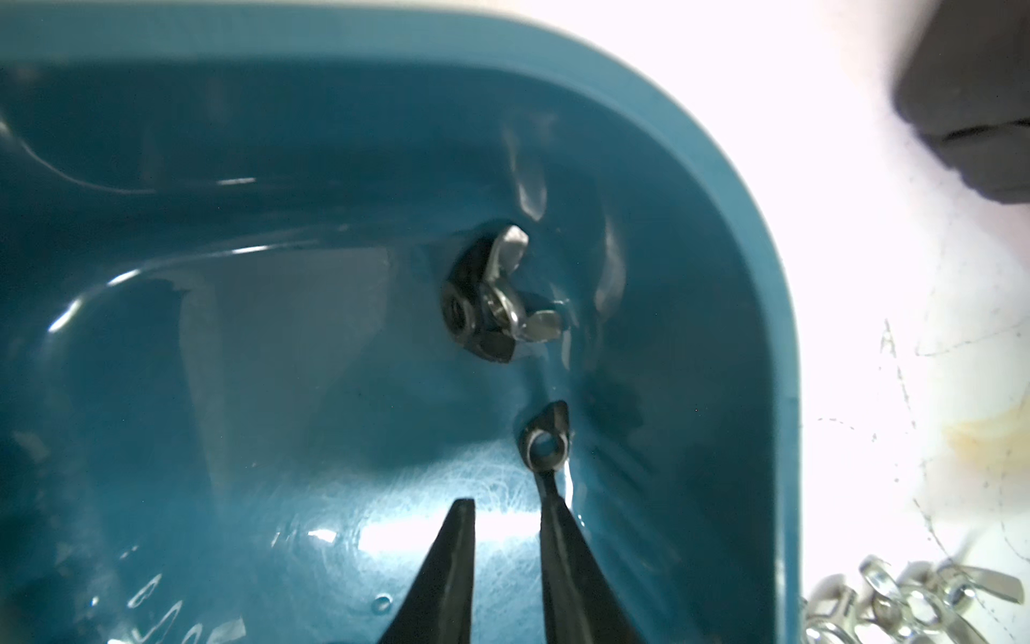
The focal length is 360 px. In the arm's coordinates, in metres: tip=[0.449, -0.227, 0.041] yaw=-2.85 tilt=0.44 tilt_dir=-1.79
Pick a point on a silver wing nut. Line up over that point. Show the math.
Silver wing nut: pixel (516, 316)
Where the gripper would land: (493, 474)
Gap right in the image ~ 0.005 m
Gap up in the image ~ 0.050 m
Image right, in the arm's axes = (cos(yaw), sin(yaw)) = (cos(-2.85), sin(-2.85)) = (-0.958, -0.287)
Image up, in the arm's axes = (-sin(yaw), cos(yaw)) = (0.287, -0.958)
Move = gap right * image right + gap up * image up = 0.005 * (-0.958, -0.287) + 0.050 * (0.287, -0.958) = (0.010, -0.049) m
Goal = tip + move = (0.449, -0.227) + (0.010, -0.049) = (0.459, -0.276) m
Length of the move = sqrt(0.010**2 + (-0.049)**2) = 0.050 m
Already lined up (within 0.02 m)? 0.050 >= 0.02, so no
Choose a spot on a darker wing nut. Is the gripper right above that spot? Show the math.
Darker wing nut: pixel (545, 445)
Where the gripper would land: (493, 474)
Gap right in the image ~ 0.017 m
Gap up in the image ~ 0.008 m
Image right, in the arm's axes = (cos(yaw), sin(yaw)) = (cos(-2.85), sin(-2.85)) = (-0.958, -0.287)
Image up, in the arm's axes = (-sin(yaw), cos(yaw)) = (0.287, -0.958)
Move = gap right * image right + gap up * image up = 0.017 * (-0.958, -0.287) + 0.008 * (0.287, -0.958) = (-0.014, -0.013) m
Goal = tip + move = (0.449, -0.227) + (-0.014, -0.013) = (0.435, -0.240) m
Length of the move = sqrt((-0.014)**2 + (-0.013)**2) = 0.019 m
Lined up (within 0.02 m)? 0.019 < 0.02, so yes
